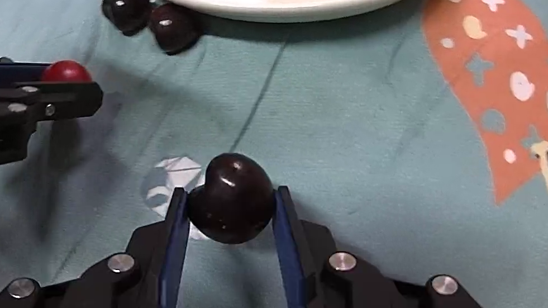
How much jaw opening does the dark plum near x=232, y=205 require? [mm]
~25mm
What depth would a depth sensor at the camera report for the dark plum near x=232, y=205? [mm]
~107mm
